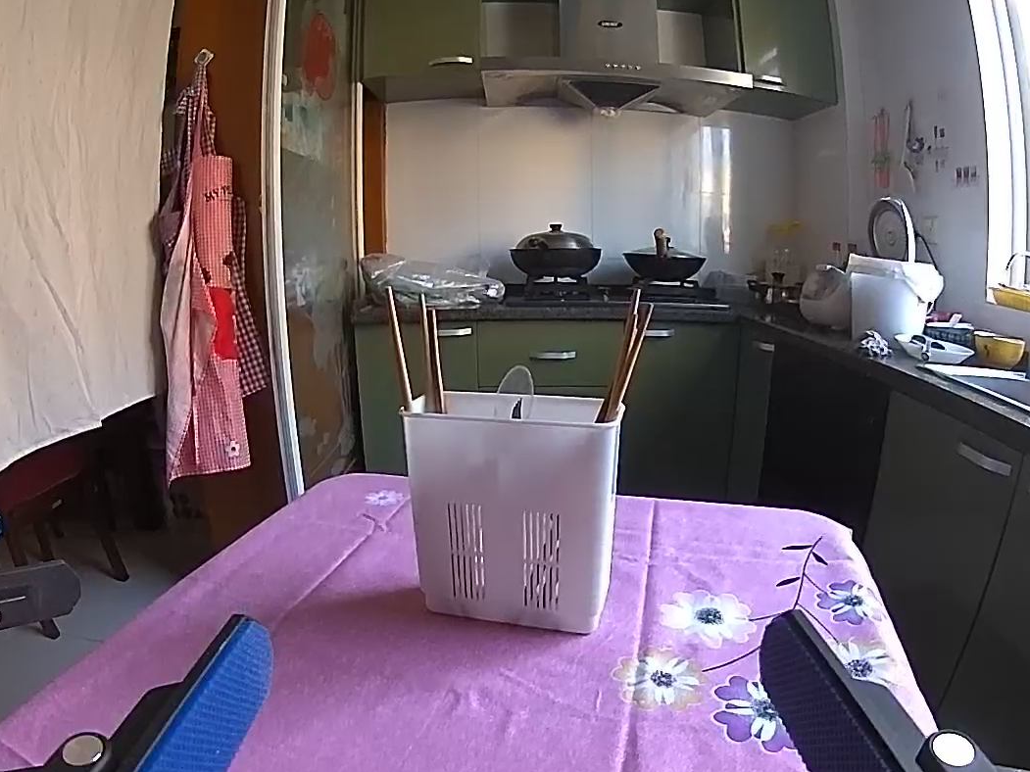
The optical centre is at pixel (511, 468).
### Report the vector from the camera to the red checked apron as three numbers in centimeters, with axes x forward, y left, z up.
129.4, 70.9, 7.9

